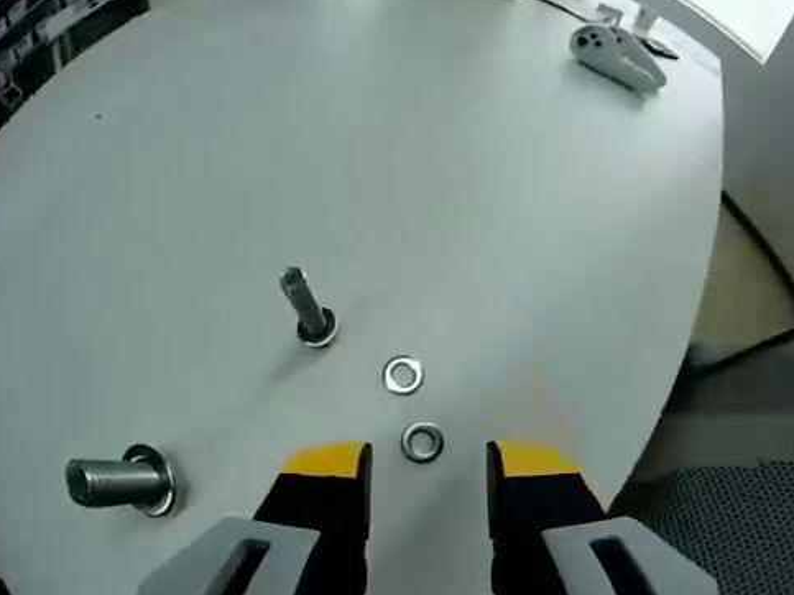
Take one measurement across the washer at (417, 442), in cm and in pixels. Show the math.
True size ~ 1.9 cm
Edges: (401, 442), (443, 442)
Apparent size = 443 - 401 = 42 px
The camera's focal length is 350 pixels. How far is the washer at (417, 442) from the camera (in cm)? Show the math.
Distance = focal length * true size / apparent size = 350 * 1.9 / 42 = 15.8 cm
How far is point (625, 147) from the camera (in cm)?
27.9
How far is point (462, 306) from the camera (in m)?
0.186
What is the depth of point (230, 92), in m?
0.256
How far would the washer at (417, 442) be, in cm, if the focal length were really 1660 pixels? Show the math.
Distance = focal length * true size / apparent size = 1660 * 1.9 / 42 = 75.1 cm
